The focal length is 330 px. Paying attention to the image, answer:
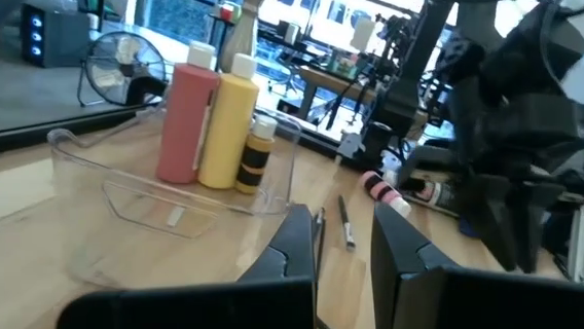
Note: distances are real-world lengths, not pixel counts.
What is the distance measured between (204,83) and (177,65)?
3.6 cm

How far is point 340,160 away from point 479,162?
0.378 m

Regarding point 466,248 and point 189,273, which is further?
point 466,248

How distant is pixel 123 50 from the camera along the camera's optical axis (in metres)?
2.675

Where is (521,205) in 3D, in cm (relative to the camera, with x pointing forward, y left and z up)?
(28.0, -19.9, -3.5)

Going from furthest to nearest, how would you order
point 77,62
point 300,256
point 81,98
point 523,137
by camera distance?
point 77,62 > point 81,98 > point 523,137 > point 300,256

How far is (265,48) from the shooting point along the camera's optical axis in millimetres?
3847

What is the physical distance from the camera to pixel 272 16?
383.8 centimetres

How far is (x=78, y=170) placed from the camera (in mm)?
207

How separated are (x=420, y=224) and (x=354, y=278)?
215mm

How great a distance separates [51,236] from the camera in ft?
0.922

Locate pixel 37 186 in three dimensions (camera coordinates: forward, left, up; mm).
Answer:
(332, 250, -22)

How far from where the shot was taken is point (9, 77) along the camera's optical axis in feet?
8.742

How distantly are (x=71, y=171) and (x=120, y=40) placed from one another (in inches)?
116.71

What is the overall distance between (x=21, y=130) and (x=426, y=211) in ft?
1.918

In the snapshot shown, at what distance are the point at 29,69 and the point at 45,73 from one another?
0.119 meters

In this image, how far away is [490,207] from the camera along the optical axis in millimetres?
274

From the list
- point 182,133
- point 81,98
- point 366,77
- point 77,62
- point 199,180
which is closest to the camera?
point 182,133

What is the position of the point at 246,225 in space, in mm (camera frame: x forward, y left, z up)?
(220, 30, -40)

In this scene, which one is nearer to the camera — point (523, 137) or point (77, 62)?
point (523, 137)

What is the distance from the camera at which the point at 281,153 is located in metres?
0.617

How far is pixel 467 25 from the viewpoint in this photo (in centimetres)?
39.0

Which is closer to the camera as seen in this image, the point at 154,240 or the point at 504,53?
the point at 154,240
